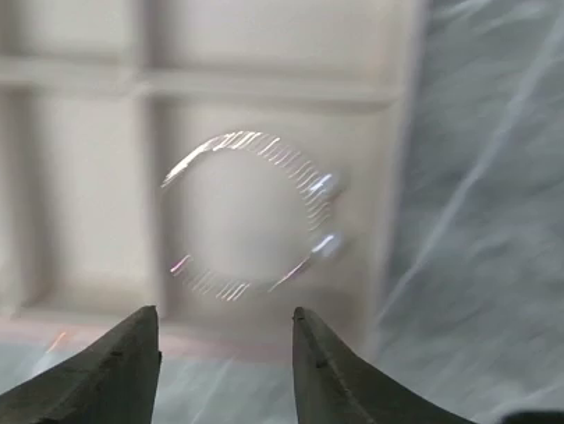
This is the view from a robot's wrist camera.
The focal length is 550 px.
> What is the depth value of point (386, 45)?
19.4cm
> Check whether the distance from the camera to point (206, 282) exceeds 9cm. Return a boolean.
true
> Of point (185, 229) and point (137, 398), which one is farther from the camera?
point (185, 229)
> So is point (295, 186) further from the camera than 10cm, would you say? Return a boolean.
true
> What is the distance between the camera and point (55, 4)?
18.8cm
> distance point (185, 229) and point (137, 398)
9.2cm
